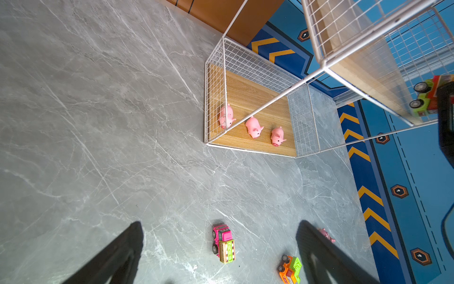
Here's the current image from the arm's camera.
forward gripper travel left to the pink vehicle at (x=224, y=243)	10.6 centimetres
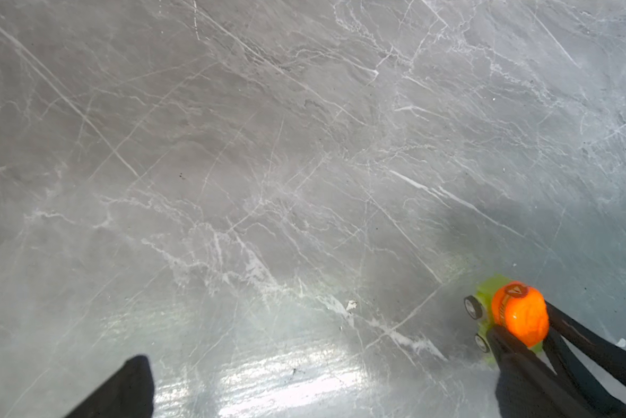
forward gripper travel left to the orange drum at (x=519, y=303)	7.8 centimetres
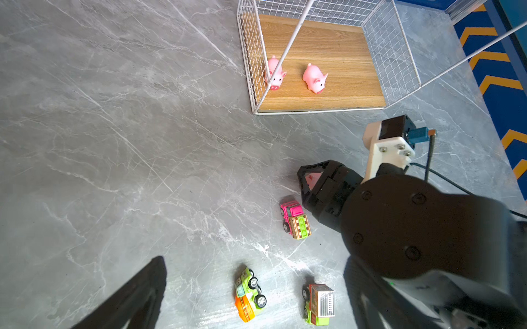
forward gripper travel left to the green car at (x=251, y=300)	7.4 centimetres
